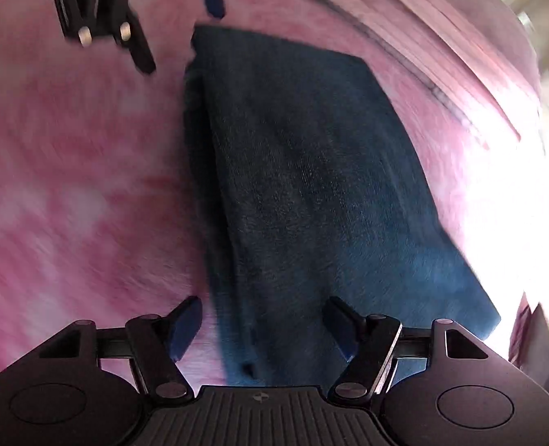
the spot at pixel <493, 270> observed depth (centimeters) = 36.6
the spot at pixel <464, 144> camera distance (centimeters) = 49.2
distance from camera to the spot at pixel <160, 435> (centimeters) = 4.2
the spot at pixel <367, 429> depth estimate (centimeters) = 4.6
the spot at pixel <467, 445>-to-spot at pixel <78, 333> depth gap (centimeters) = 3.8
range the spot at pixel <78, 333> to the spot at pixel <464, 144> (centimeters) = 62.1
range to the spot at pixel <513, 185> (centimeters) = 65.6
